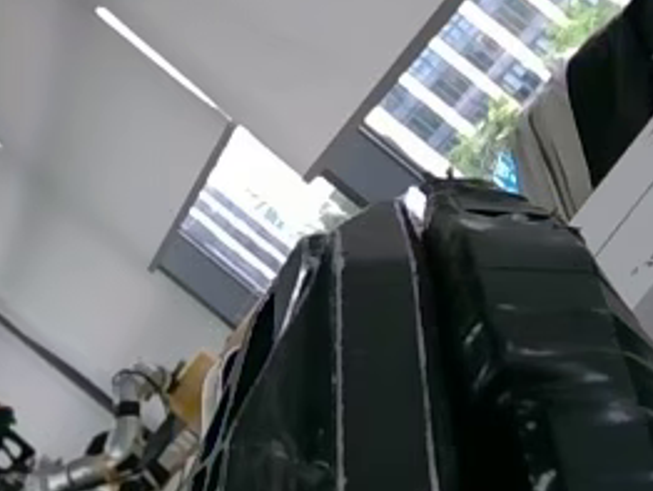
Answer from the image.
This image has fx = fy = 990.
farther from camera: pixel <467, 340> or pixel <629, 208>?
Pixel <629, 208>.
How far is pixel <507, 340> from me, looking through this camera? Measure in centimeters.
6.5 centimetres.
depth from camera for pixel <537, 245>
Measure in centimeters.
7.5 centimetres.
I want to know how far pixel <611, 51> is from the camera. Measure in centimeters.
98.5 centimetres.
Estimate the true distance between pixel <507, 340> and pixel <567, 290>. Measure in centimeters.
0.8 centimetres.
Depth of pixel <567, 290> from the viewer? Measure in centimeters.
7.0 centimetres.
